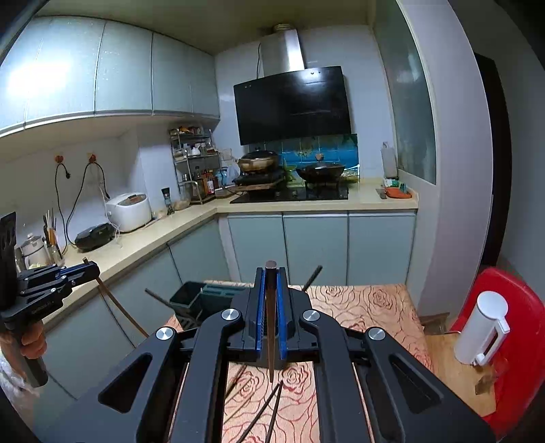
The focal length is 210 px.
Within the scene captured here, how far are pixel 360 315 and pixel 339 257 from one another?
0.72 metres

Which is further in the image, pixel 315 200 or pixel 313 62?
pixel 313 62

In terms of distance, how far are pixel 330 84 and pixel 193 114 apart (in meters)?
1.01

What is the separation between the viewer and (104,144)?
1050 mm

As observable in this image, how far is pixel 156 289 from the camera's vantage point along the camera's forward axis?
2.780ft

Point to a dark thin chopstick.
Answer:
(270,327)

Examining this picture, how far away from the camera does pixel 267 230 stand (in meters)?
1.24

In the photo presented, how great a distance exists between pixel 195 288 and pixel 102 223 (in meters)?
1.21

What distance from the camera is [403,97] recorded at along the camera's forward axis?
0.86 metres

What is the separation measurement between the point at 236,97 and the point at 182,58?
568 mm

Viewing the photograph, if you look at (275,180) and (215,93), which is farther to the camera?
(215,93)

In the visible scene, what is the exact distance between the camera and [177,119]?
1.27 metres

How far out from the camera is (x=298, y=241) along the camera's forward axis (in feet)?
3.93

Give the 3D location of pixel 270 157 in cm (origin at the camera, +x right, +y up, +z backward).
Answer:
(0.2, 43.2, -133.2)

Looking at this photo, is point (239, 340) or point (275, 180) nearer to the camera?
point (239, 340)

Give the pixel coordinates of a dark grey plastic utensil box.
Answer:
(191,301)

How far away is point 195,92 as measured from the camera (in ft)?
4.32

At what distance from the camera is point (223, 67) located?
4.807 feet

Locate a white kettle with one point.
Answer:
(483, 330)

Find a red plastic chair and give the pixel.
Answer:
(525,327)

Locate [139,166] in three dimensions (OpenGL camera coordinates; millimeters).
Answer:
(-870, 380, -1155)
